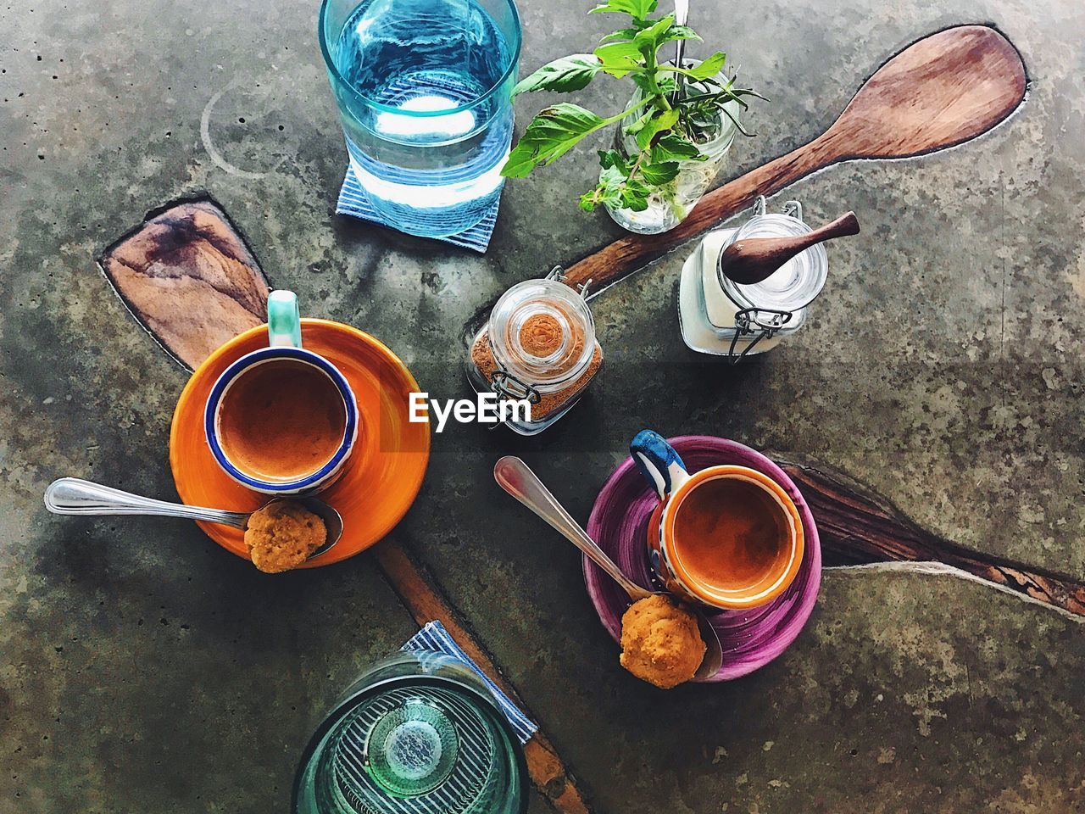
Input: Quick check: how far is the white espresso cup with blue rim at x=282, y=411 from the orange saucer at x=369, y=460?
Output: 4.8 centimetres
Input: Give me the direct distance from the wooden spoon at x=868, y=126 to the pink saucer at x=631, y=557.
Output: 25.6 centimetres
Input: How far back from the lens is the metal teaspoon at x=139, y=504?
Output: 49.4 centimetres
Input: Guess how far the orange espresso cup at x=719, y=530 is from the lens.
Output: 47.6 centimetres
Input: Is distance camera to the wooden spoon at x=868, y=126 smaller than 70 centimetres?
Output: Yep
